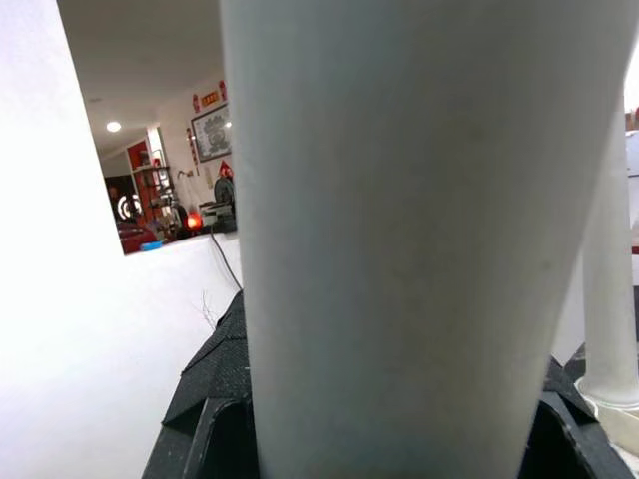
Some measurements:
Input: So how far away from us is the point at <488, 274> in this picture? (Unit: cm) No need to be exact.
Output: 5 cm
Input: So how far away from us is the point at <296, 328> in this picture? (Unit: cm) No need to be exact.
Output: 6 cm
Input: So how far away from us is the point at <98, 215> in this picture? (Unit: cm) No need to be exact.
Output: 95 cm
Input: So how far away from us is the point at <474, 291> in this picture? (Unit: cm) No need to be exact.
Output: 5 cm
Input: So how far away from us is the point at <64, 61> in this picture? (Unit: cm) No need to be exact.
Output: 88 cm
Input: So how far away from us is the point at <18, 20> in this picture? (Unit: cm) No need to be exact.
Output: 82 cm
